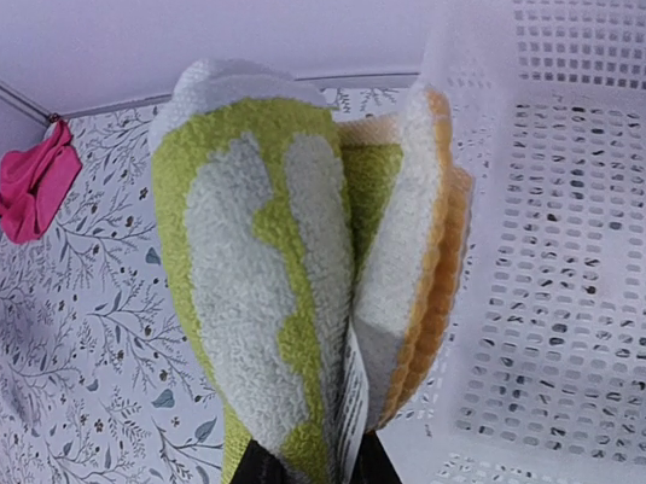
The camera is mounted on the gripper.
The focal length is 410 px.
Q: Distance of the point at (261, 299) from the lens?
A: about 2.9 inches
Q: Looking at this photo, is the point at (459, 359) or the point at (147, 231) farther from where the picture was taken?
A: the point at (147, 231)
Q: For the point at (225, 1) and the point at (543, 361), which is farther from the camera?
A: the point at (225, 1)
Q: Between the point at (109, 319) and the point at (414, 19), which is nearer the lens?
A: the point at (414, 19)
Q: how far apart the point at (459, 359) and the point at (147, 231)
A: about 14.5 inches
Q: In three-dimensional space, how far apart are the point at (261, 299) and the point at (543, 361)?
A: about 9.3 inches
